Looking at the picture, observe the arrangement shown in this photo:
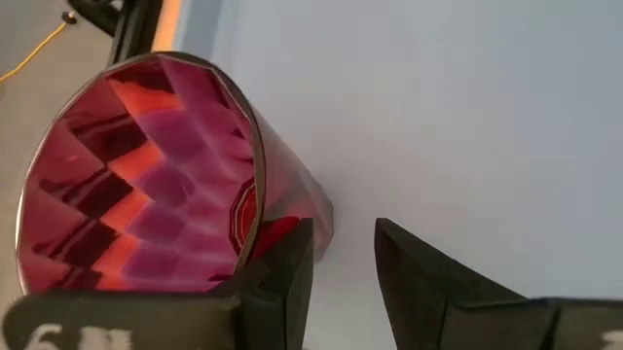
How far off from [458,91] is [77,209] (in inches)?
7.17

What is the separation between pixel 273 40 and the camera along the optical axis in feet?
0.710

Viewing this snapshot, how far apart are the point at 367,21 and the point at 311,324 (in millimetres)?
182

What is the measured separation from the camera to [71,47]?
170.5cm

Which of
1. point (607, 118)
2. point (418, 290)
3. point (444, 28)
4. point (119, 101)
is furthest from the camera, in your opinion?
point (444, 28)

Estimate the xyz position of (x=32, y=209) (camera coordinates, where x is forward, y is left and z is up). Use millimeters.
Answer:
(102, 92, -10)

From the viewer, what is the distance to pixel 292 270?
67 millimetres

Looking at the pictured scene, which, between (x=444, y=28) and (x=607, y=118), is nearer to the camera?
(x=607, y=118)

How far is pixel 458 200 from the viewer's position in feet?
0.522

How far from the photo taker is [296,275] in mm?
67

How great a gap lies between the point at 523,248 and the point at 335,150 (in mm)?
106

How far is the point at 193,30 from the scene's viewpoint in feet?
0.753

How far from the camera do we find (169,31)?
245 millimetres

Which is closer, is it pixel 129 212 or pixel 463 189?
pixel 129 212

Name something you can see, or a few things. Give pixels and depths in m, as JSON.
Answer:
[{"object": "dark red cup", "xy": [146, 174], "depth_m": 0.128}]

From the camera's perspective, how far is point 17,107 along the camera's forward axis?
1758 millimetres

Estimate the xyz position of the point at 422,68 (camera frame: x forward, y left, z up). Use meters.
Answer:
(0.178, -0.062, 0.062)

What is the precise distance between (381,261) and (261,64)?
0.168m
